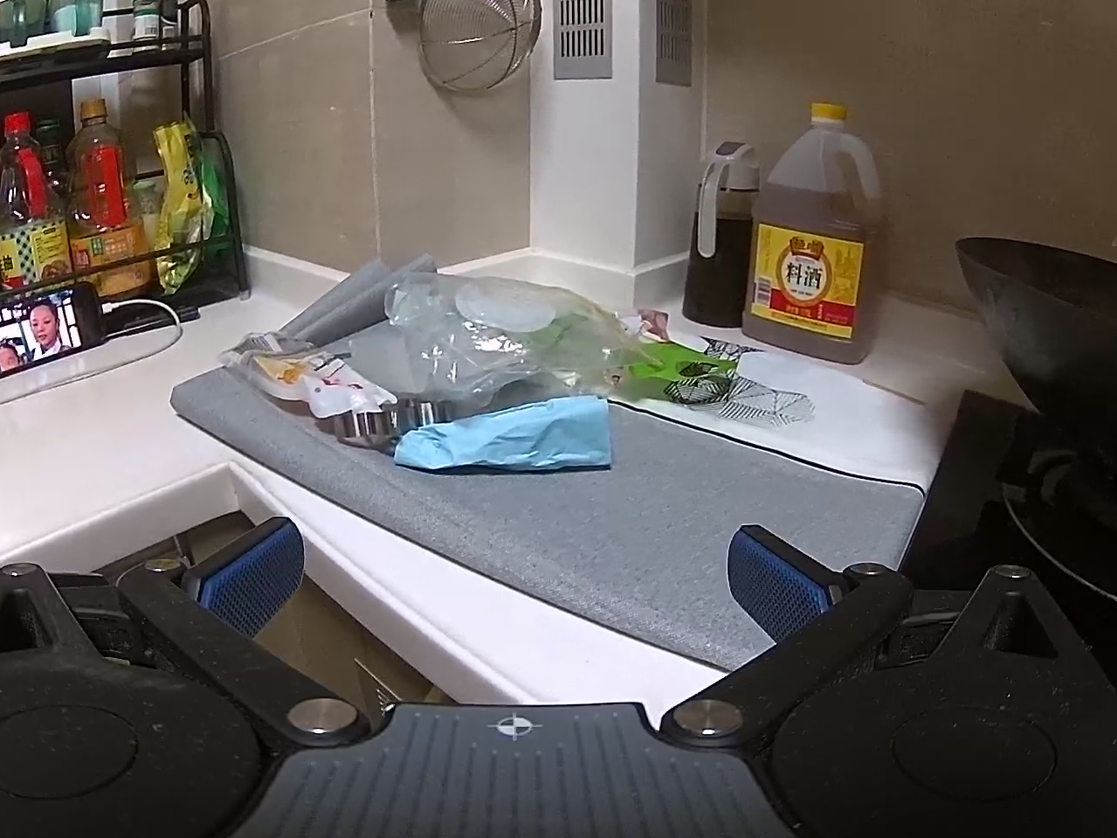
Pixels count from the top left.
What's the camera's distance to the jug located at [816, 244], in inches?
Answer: 23.2
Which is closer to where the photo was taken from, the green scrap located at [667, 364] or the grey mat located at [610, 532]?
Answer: grey mat
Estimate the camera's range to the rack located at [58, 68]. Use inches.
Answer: 23.5
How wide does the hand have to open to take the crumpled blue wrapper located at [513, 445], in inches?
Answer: 1.5
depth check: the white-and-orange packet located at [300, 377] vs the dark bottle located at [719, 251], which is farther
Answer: dark bottle
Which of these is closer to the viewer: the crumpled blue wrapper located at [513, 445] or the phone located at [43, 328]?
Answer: crumpled blue wrapper
